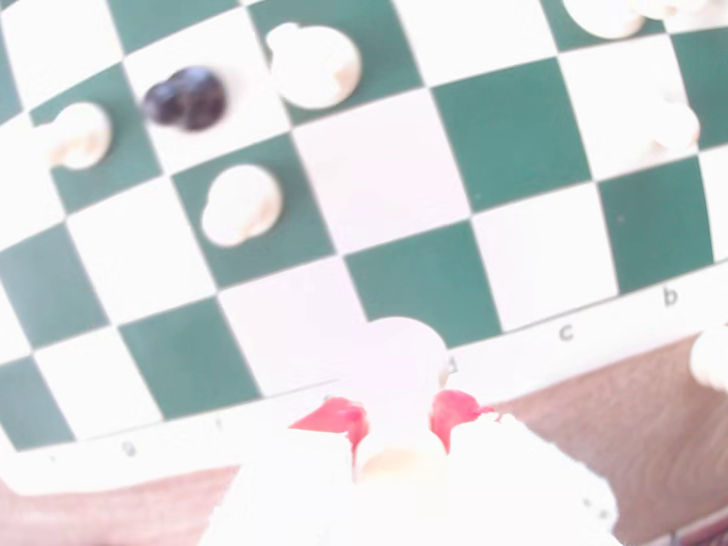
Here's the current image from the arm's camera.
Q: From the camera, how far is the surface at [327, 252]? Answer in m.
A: 0.170 m
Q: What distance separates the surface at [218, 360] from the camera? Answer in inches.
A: 7.1 in
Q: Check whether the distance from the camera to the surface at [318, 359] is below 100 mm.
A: No
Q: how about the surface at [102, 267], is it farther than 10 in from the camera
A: No
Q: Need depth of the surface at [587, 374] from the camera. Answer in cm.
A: 18.2 cm
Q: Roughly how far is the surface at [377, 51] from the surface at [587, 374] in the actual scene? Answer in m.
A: 0.115 m
